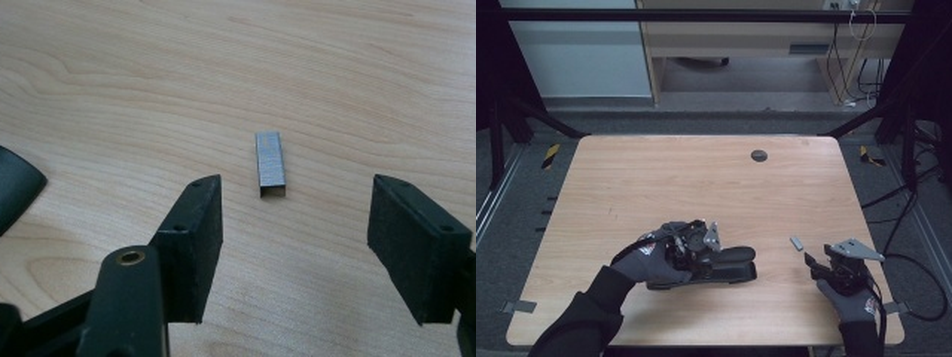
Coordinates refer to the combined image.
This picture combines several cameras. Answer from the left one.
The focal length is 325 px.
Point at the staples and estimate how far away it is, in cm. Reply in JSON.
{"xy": [271, 165], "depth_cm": 16.0}
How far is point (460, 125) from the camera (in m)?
0.189
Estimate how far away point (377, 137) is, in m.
0.184
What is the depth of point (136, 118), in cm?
19.6
